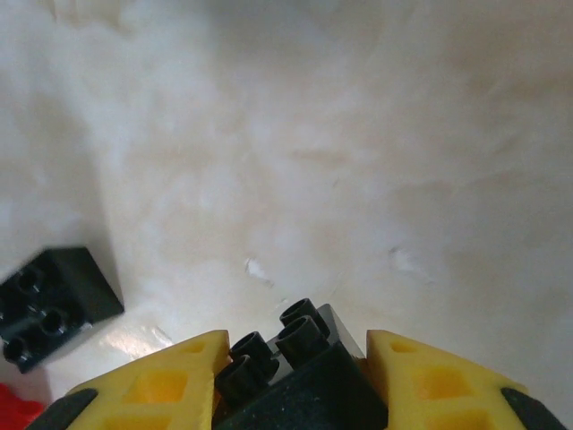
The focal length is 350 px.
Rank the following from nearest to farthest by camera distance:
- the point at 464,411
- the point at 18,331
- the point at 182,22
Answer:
1. the point at 464,411
2. the point at 18,331
3. the point at 182,22

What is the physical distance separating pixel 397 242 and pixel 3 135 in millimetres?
163

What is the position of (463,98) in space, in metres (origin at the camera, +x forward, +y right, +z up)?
(0.122, 0.062, 0.042)

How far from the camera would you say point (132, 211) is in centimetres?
13.5

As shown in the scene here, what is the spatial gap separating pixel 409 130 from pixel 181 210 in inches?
3.47

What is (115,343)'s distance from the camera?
13.3 centimetres

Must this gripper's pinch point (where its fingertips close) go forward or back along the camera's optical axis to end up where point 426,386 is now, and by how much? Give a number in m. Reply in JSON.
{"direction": "back", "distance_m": 0.027}

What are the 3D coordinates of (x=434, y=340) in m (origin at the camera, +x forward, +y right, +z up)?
(0.119, 0.050, -0.041)

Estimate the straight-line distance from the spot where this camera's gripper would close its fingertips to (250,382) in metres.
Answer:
0.03

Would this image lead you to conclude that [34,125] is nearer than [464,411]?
No

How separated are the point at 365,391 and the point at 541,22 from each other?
0.444 ft

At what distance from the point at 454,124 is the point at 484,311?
6.4cm

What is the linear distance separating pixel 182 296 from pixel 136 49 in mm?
99

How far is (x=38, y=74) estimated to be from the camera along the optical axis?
0.14 meters

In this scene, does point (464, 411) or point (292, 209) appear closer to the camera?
point (464, 411)

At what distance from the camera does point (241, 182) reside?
0.428ft

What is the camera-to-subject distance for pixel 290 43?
0.429 ft

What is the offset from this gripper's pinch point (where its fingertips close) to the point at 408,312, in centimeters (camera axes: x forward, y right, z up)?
(2.7, 4.1, 0.3)

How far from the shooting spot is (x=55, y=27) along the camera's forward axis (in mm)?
144

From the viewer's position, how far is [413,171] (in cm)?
12.3

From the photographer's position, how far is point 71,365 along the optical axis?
135 mm

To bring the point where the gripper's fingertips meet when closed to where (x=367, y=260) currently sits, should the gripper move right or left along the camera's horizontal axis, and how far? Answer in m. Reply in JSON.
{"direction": "right", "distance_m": 0.028}

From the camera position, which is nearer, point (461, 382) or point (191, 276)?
point (461, 382)

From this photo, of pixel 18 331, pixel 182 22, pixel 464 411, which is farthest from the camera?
pixel 182 22

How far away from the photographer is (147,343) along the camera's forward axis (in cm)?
13.1

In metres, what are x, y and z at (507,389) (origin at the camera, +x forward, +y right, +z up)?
(0.062, 0.039, -0.030)

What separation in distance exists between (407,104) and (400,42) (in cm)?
2.3
